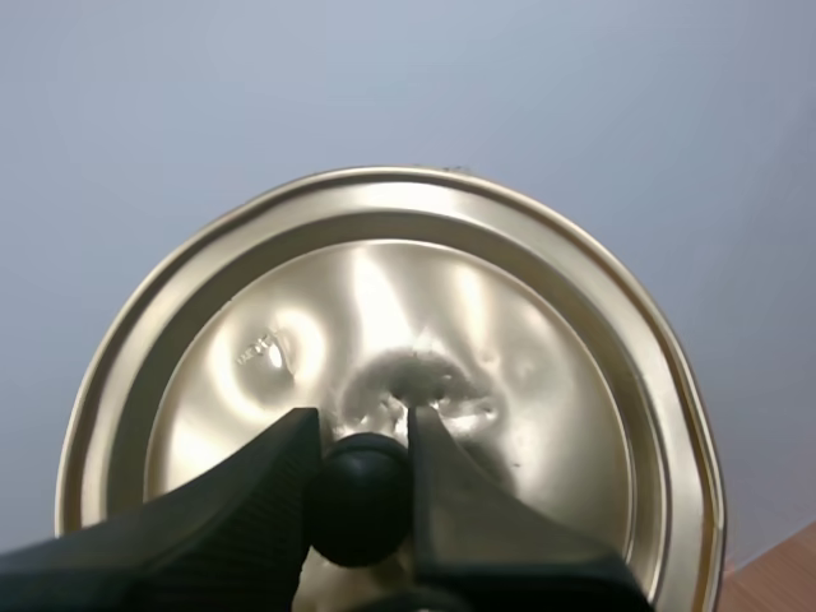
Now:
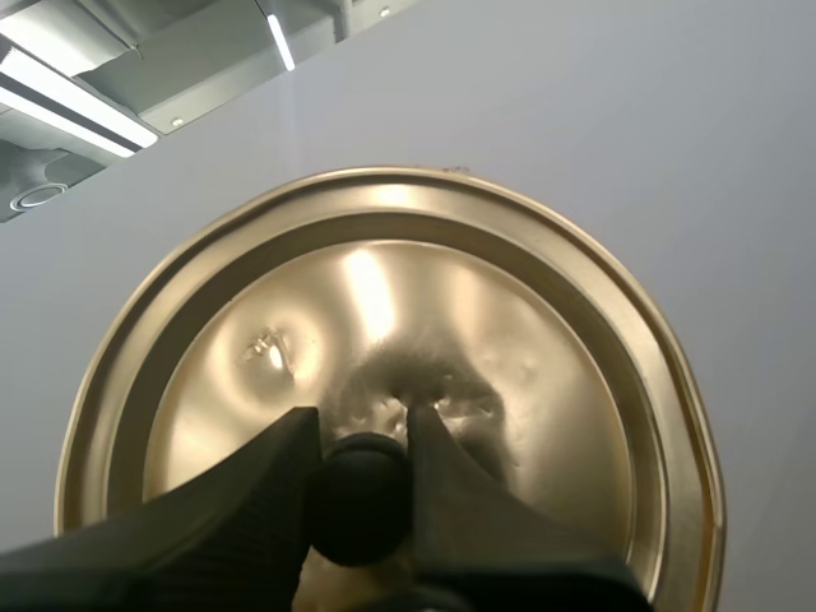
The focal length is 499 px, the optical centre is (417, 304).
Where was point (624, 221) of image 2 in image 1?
[547, 76]
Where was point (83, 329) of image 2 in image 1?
out of view
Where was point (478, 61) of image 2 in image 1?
out of view
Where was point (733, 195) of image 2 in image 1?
[664, 53]
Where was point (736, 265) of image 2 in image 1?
[660, 134]
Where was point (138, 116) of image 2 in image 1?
out of view
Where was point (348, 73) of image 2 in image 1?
out of view
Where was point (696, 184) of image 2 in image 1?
[627, 37]
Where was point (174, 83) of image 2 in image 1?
out of view
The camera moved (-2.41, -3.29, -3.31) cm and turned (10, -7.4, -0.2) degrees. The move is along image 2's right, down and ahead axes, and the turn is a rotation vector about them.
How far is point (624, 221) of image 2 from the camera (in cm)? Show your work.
Same point in image 1: (547, 76)
Lens distortion: small
Without the rotation = (547, 76) rotated by (-10, 7.4, 0.2) degrees = (609, 168)
Parallax in y = 168 - 221 = -53 px
Pixels from centre = 168 - 304 = -136 px
Depth = (focal length * move down - pixels from centre * move ahead) / parallax = (499 * (-3.29) - (-136) * (-3.31)) / (-53) = (-1641.71 - 450.16) / (-53) = -2091.87 / (-53) = 39.5 cm
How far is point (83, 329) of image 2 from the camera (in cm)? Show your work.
Same point in image 1: out of view, so can't triangulate
Depth by eye ≈ 36.5 cm
